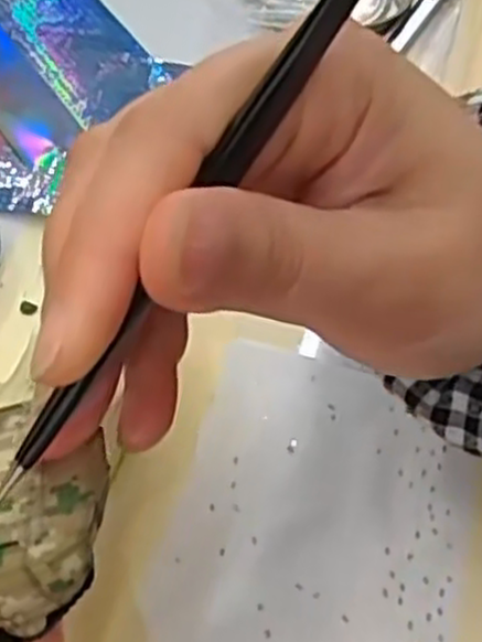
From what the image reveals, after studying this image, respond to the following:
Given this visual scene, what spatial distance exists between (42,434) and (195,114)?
5.9 centimetres

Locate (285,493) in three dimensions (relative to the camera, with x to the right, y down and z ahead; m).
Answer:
(0.013, 0.052, 0.262)

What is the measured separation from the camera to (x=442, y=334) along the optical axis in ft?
0.543

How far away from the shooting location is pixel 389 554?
25.6cm

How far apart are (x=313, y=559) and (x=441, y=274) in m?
0.123

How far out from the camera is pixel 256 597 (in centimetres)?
24.5

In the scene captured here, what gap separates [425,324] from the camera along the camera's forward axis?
0.533ft

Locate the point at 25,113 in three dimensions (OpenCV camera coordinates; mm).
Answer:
(-89, -86, 347)

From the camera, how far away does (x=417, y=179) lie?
0.533ft

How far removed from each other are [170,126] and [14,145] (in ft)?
0.735

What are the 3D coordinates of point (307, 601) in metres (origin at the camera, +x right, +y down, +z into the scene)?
(0.018, 0.080, 0.246)

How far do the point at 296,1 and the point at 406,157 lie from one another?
0.262 m

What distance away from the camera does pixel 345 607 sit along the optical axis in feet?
0.806

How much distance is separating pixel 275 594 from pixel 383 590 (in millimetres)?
31

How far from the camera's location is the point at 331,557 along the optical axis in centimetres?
25.4

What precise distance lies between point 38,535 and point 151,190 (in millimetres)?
61

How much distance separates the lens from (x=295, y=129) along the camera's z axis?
0.152m

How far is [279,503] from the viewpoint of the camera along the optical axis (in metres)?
0.261
